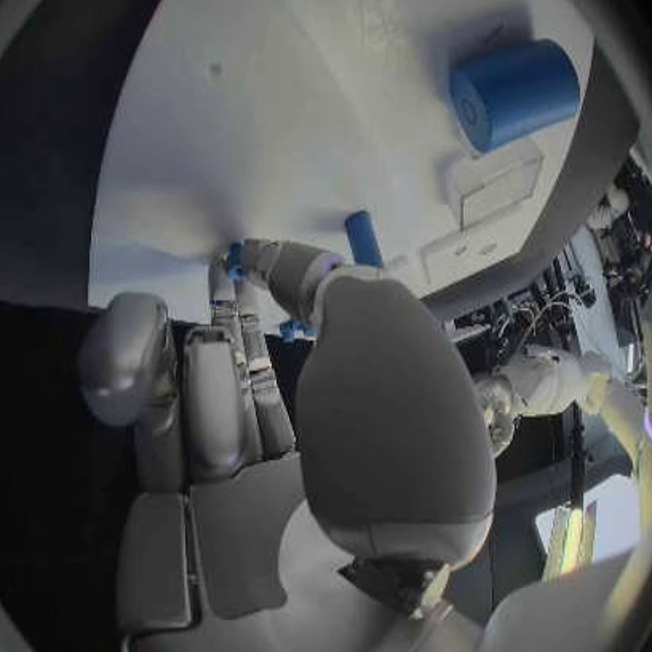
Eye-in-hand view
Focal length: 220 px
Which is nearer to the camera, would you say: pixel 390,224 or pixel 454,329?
pixel 390,224
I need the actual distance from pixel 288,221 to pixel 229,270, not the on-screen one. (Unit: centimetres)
4.3 centimeters
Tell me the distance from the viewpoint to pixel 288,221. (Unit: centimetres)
12.4 centimeters
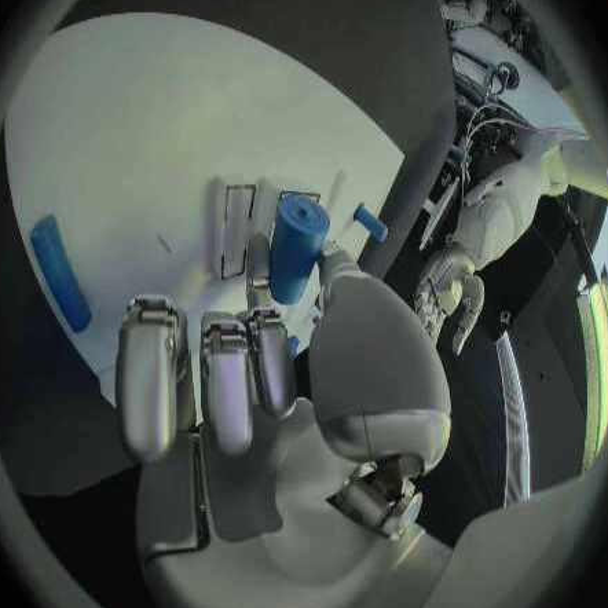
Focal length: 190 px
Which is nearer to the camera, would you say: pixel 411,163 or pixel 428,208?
pixel 411,163
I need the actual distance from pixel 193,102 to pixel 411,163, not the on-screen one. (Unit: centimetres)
34.6 centimeters
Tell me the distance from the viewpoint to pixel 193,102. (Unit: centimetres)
5.5 centimeters
